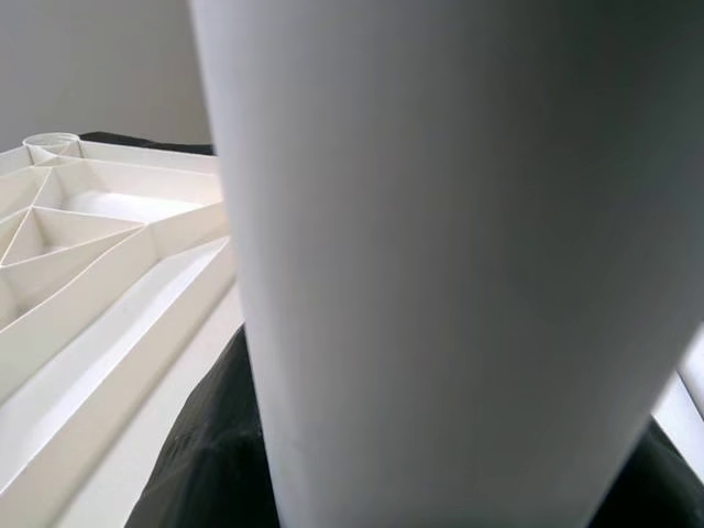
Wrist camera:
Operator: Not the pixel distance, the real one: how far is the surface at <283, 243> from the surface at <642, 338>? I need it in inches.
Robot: About 1.8 in
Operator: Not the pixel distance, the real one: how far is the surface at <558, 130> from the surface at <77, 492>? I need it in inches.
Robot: About 8.7 in
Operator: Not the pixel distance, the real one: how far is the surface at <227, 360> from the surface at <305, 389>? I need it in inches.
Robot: About 0.8 in
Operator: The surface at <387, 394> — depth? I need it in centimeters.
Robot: About 5.4 cm
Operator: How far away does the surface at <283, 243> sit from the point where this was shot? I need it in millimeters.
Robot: About 51 mm
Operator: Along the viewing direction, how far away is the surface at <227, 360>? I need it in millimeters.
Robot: About 72 mm
